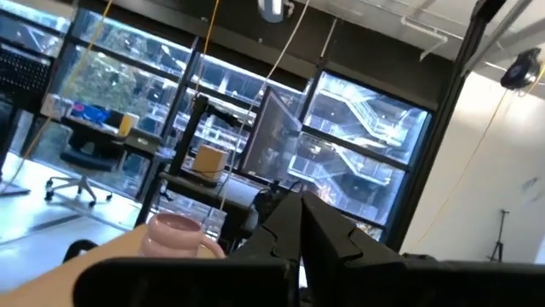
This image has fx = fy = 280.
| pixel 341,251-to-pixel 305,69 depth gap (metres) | 2.82 |
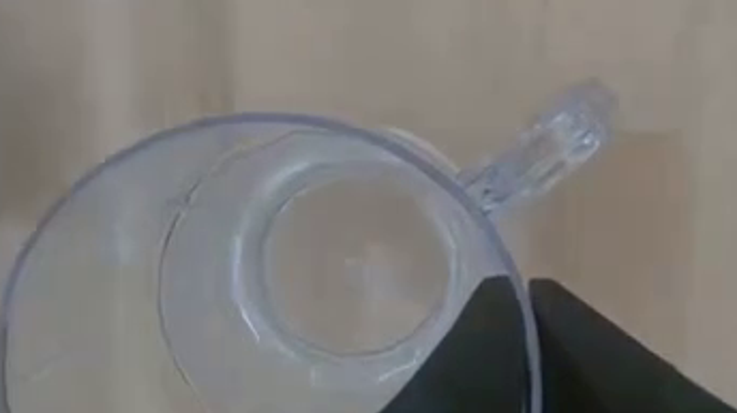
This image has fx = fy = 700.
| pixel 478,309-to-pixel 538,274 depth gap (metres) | 0.12 |
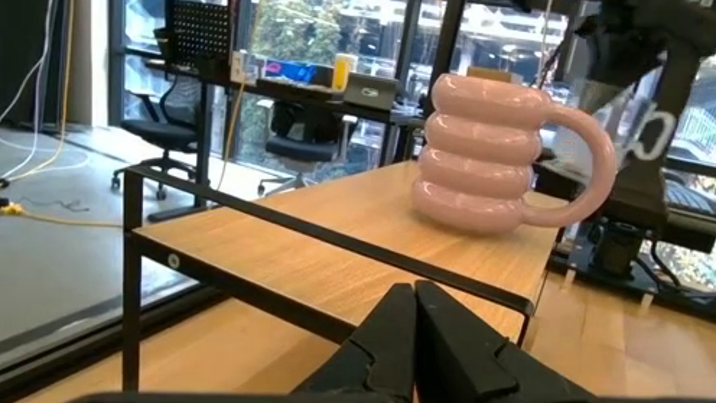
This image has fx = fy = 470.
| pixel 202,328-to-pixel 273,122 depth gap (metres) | 2.34 |
